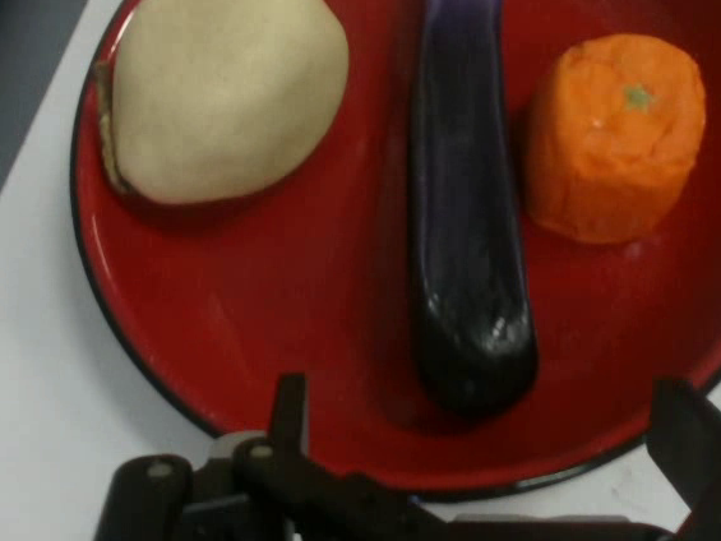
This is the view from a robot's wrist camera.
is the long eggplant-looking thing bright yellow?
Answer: no, it's a very dark purple, almost black.
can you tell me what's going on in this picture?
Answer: a red plate with a dark rim is on a white surface, holding a pale beige rounded item, a long dark purple eggplant-looking one and a stubby orange one. black gripper parts show along the bottom of the view.
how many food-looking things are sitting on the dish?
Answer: three of them
what is distance of the potato near (227, 81) to the camera
Reply in plain English.
Answer: I'd say 0.236 m.
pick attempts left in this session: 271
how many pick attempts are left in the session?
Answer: there are 271 pick attempts left.
